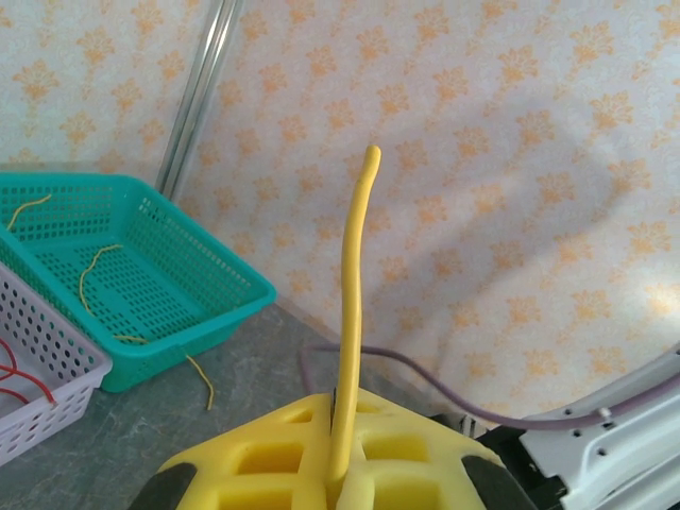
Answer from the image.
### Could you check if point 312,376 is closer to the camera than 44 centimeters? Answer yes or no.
no

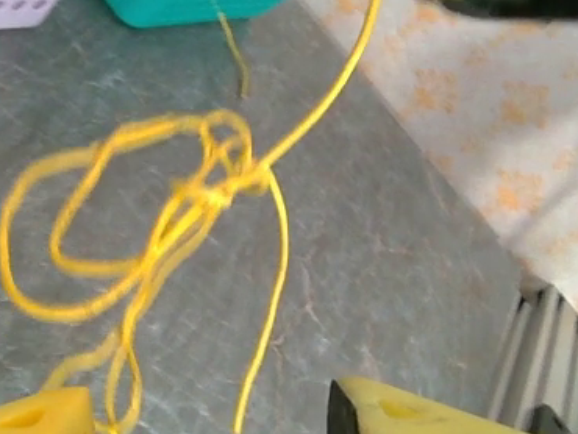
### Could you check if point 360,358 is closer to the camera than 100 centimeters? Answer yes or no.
yes

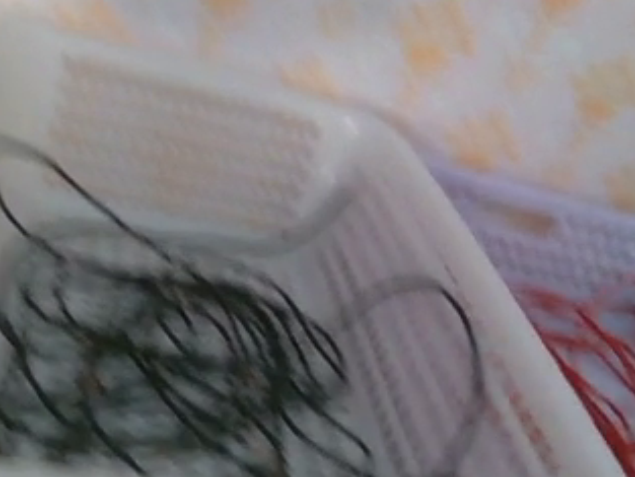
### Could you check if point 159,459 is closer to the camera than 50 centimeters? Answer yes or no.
yes

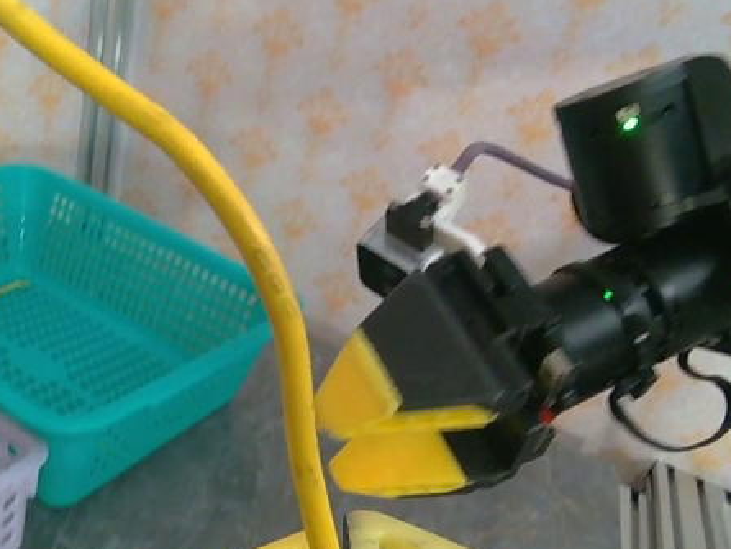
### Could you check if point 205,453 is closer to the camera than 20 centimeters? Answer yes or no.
no

